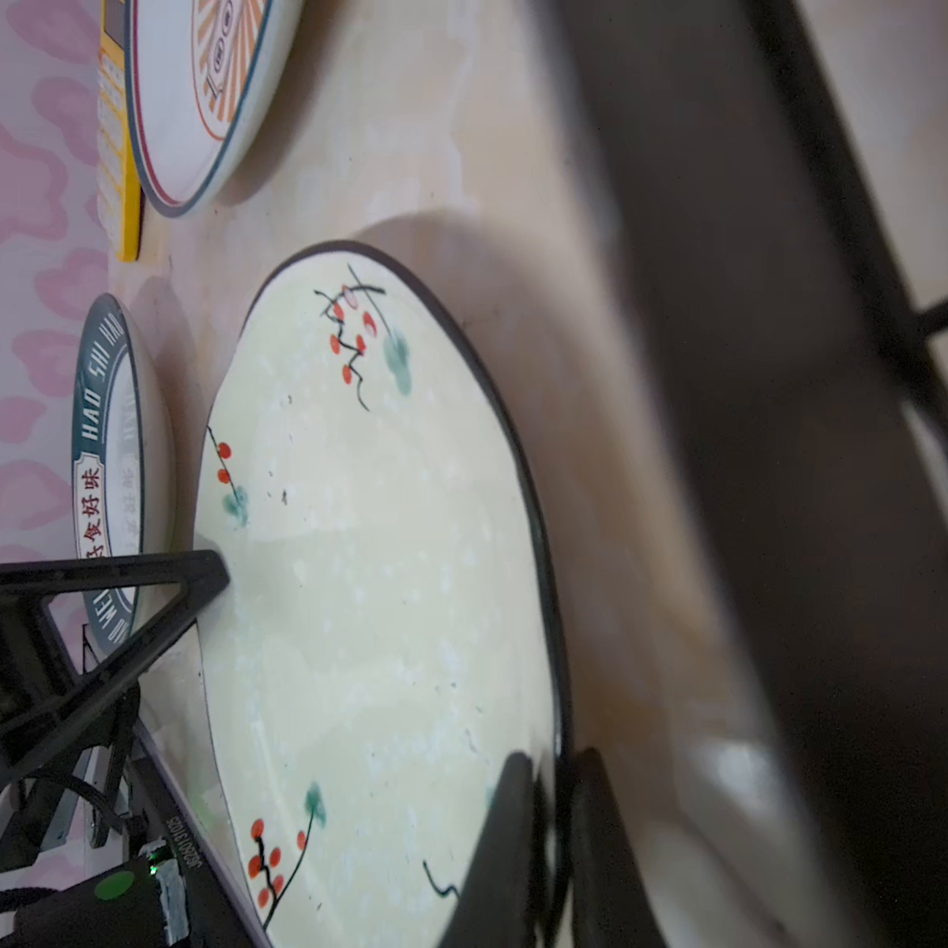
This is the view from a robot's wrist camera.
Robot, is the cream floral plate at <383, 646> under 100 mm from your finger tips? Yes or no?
yes

